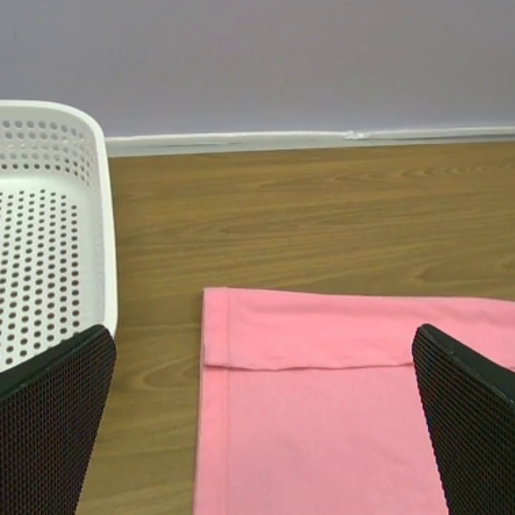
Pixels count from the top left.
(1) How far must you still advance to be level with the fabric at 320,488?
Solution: I'd say 44 mm.
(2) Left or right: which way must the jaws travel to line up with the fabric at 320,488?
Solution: Confirmed: right.
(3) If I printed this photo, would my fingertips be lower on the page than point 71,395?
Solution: No.
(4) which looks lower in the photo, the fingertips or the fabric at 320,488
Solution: In the photo, the fabric at 320,488 appears lower than the fingertips.
